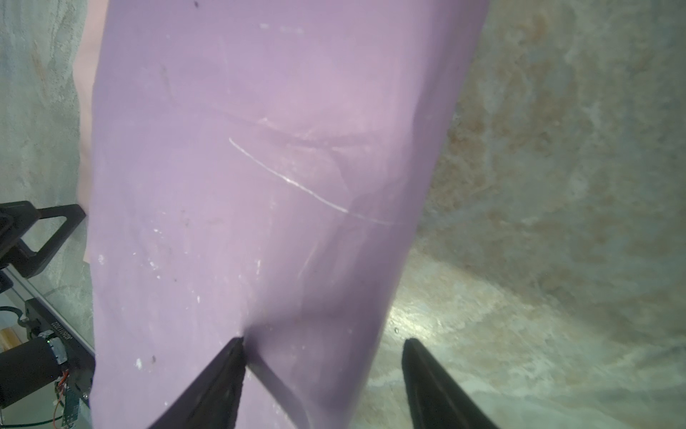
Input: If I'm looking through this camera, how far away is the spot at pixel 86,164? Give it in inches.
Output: Approx. 10.2 in.
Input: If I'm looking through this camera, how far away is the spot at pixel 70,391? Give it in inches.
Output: Approx. 13.7 in.
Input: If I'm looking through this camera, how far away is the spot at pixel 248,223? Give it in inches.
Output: Approx. 3.0 in.
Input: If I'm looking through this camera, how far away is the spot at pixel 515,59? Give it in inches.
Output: Approx. 4.1 in.
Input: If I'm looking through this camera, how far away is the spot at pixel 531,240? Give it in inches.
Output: Approx. 4.4 in.
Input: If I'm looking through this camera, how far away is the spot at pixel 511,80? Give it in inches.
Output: Approx. 4.2 in.
